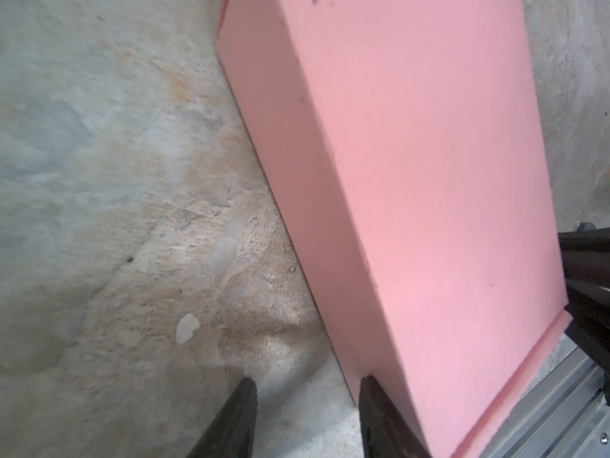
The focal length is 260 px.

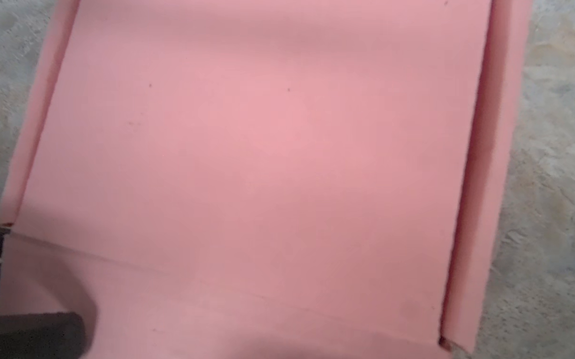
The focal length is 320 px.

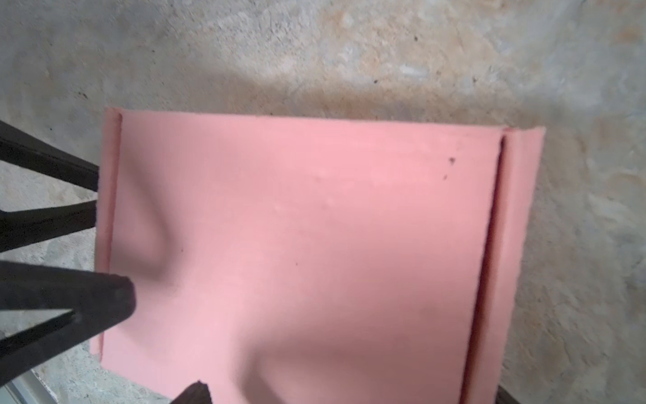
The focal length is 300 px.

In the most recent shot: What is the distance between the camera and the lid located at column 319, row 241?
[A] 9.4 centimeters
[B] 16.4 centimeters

A

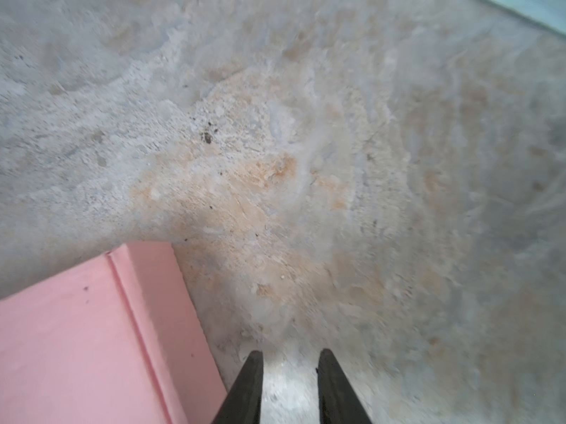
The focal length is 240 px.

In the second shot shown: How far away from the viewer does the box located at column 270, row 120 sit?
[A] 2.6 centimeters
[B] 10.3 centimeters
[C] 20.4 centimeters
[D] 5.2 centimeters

B

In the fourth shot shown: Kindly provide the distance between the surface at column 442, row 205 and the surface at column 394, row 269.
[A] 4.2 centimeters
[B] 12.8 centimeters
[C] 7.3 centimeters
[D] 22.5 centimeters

A

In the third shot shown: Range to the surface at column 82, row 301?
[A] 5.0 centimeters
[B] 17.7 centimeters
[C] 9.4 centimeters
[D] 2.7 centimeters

C

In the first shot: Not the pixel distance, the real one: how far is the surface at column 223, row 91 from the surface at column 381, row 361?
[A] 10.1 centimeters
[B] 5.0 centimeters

A

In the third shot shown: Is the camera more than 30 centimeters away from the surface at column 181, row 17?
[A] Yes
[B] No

B

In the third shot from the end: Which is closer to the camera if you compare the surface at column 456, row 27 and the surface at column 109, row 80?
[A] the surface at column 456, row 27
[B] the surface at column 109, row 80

A

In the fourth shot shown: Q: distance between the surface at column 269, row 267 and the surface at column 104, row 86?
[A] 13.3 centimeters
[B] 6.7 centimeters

A

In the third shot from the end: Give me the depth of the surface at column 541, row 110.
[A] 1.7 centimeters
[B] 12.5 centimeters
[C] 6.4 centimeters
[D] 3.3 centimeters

B

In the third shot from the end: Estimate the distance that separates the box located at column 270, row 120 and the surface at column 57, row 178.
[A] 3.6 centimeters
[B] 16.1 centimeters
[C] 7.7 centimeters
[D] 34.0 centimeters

C

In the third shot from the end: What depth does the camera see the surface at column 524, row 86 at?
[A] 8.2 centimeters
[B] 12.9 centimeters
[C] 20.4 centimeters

B

